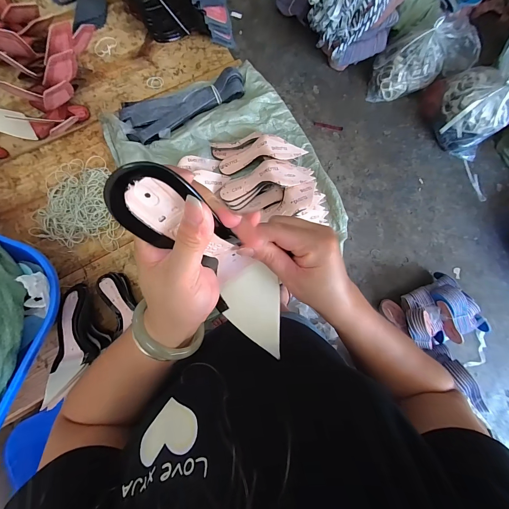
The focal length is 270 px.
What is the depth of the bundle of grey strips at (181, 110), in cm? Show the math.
Edge pixels: (122, 130), (244, 84)
Real size ≈ 36.5 cm
Size in the image = √((244 - 122)² + (130 - 84)²) = 130 px
Distance = focal length · real size / size in the image = 270 · 36.5 / 130 = 75.8 cm
